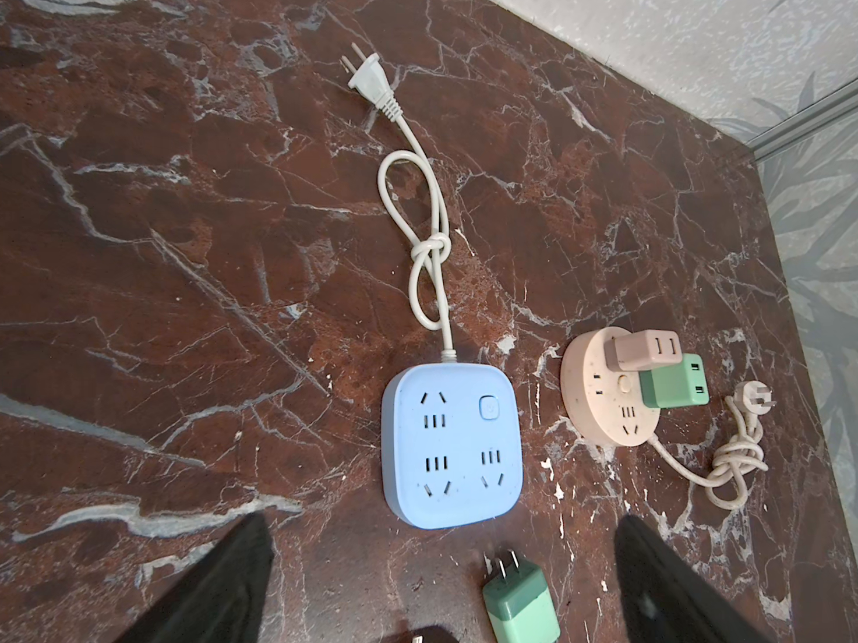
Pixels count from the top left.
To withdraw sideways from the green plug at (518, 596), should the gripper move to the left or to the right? left
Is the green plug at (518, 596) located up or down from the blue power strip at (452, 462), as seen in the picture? down
